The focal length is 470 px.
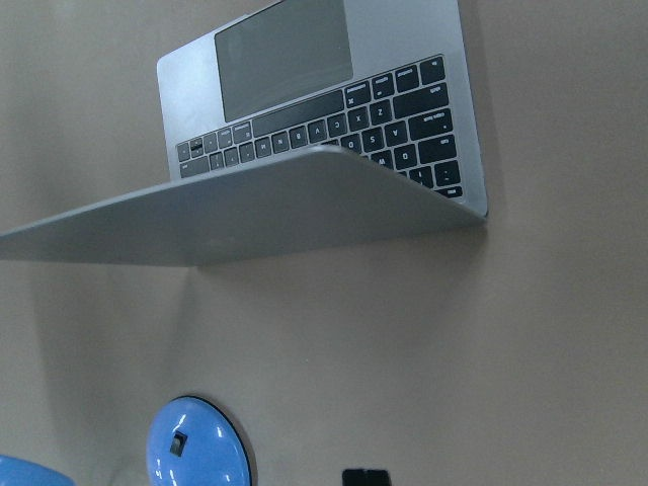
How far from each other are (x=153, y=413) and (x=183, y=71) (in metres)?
0.37

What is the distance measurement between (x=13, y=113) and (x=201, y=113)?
371mm

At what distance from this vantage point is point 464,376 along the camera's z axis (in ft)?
1.12

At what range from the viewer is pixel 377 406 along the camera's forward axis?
378 millimetres

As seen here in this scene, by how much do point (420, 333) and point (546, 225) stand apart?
0.12 metres

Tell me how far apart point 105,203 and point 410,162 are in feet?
0.70

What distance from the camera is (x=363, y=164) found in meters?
0.16

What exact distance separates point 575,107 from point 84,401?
2.032 feet

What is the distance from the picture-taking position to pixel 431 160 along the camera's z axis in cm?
33.5

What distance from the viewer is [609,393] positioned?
11.57 inches

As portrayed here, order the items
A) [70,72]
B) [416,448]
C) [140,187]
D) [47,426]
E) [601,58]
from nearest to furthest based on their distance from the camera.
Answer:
[601,58]
[416,448]
[140,187]
[70,72]
[47,426]

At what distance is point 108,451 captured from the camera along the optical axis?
0.57 m

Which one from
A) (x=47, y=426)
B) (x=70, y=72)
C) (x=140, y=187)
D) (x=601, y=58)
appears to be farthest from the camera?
(x=47, y=426)

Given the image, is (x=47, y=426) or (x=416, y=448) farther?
(x=47, y=426)

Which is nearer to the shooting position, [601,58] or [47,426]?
[601,58]

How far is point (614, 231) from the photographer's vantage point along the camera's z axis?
288 mm

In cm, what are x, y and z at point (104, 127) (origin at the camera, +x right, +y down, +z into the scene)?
(-25.5, -13.3, 54.1)

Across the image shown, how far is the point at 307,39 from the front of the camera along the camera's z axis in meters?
0.39

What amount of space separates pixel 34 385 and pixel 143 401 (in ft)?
0.77

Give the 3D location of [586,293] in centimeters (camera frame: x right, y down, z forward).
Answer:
(16.6, 3.3, 29.7)

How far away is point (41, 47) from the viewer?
0.60 metres

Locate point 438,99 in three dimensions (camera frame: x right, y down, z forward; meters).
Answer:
(0.080, -0.100, 0.331)

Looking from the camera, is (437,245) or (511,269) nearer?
(511,269)
